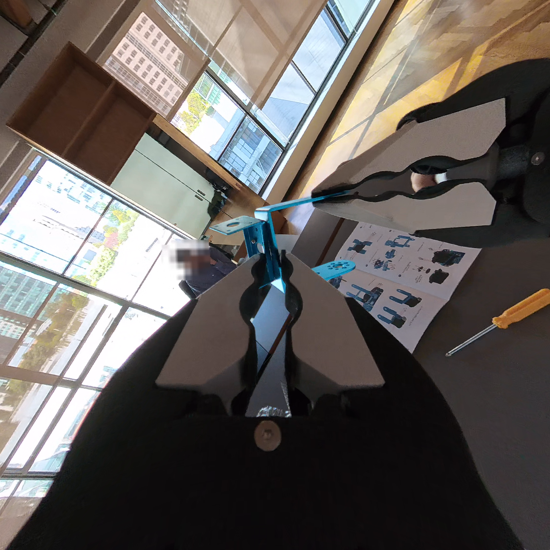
Prompt: Determine the distance from the blue metal U-shaped bracket at <256, 238> to the yellow-handled screwdriver at <518, 309>.
Response: 36.0 cm.

Prompt: From the camera's point of view, how much farther is the illustrated instruction sheet at <410, 267> than the spot at <379, 210>?
Response: 30.7 cm.

Prompt: Determine the distance from the spot at <539, 332> to the illustrated instruction sheet at <410, 267>.
Response: 19.3 cm.

